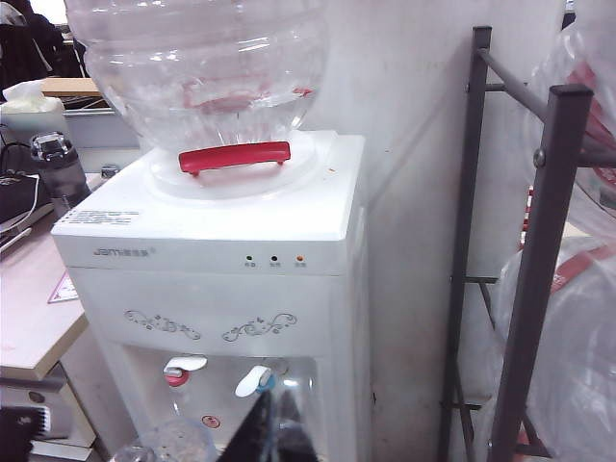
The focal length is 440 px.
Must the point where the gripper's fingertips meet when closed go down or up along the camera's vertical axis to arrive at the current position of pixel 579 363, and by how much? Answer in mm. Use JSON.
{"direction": "down", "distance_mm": 72}

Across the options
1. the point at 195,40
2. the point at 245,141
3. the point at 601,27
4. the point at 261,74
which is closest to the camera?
the point at 601,27

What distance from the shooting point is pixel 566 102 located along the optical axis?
0.851 ft

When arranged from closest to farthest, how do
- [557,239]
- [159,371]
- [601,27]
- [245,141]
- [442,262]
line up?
[601,27], [557,239], [245,141], [159,371], [442,262]

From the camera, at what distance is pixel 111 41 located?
0.368m

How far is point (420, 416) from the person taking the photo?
3.035 ft

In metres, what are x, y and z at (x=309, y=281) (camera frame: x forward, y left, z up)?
(0.412, 0.004, -0.049)

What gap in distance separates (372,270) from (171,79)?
488 mm

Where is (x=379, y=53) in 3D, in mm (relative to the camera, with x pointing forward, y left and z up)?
(583, -88, 234)

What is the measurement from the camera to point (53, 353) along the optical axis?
23.35 inches

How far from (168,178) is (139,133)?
58mm

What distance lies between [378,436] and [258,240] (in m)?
0.766

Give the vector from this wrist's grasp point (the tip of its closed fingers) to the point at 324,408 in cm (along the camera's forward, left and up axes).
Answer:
(40.3, -2.2, -16.6)

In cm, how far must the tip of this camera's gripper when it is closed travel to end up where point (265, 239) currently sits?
30.5

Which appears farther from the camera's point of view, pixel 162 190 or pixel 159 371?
pixel 159 371

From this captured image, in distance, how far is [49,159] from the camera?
737 millimetres

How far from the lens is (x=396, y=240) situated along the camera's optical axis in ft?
2.367

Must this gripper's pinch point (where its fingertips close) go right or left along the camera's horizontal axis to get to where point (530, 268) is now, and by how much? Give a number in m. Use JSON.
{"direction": "right", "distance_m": 0.167}

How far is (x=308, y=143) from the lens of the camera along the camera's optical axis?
1.747 feet

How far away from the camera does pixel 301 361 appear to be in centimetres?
49.4

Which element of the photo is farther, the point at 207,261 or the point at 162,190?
the point at 162,190

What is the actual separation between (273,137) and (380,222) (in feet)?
1.045

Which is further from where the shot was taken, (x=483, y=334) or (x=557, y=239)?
(x=483, y=334)

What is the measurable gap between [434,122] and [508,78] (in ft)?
0.697

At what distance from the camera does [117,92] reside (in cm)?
39.8

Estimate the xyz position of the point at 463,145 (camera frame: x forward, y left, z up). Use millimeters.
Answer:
(611, -209, 117)

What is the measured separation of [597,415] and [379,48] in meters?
0.472
